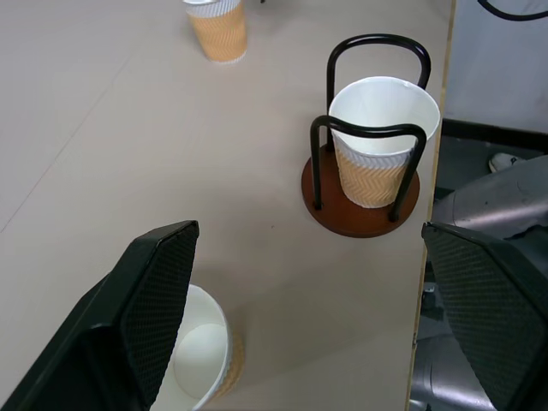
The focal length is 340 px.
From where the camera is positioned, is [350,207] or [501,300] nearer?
[501,300]

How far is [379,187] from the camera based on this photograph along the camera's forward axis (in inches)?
10.04

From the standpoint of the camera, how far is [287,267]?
28.7 centimetres

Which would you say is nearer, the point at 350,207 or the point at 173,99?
the point at 350,207

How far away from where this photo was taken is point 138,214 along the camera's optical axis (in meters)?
0.331

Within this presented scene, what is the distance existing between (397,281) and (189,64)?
355 millimetres

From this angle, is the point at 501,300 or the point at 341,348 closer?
the point at 501,300

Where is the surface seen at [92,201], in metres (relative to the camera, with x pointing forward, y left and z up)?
(0.347, 0.188, 0.006)

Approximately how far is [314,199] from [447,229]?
0.646 feet

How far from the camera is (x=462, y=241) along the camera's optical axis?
84 mm

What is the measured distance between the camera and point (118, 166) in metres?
0.365

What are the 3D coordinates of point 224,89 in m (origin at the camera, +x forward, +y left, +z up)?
(0.397, 0.058, 0.139)

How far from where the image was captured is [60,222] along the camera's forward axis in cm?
34.2

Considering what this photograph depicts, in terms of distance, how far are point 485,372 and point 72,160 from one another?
420mm

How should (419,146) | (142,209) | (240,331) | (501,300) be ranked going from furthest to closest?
(142,209) > (240,331) > (419,146) > (501,300)

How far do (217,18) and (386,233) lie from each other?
0.941ft

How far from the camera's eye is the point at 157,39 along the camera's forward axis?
461mm

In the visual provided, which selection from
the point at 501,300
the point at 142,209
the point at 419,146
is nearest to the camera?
the point at 501,300

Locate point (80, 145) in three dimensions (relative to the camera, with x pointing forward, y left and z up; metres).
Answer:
(0.388, 0.224, 0.073)

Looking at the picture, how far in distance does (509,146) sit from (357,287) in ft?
3.093

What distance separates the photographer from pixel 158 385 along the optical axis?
0.249 ft

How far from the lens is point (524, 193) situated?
402 millimetres

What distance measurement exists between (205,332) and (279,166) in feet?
0.548
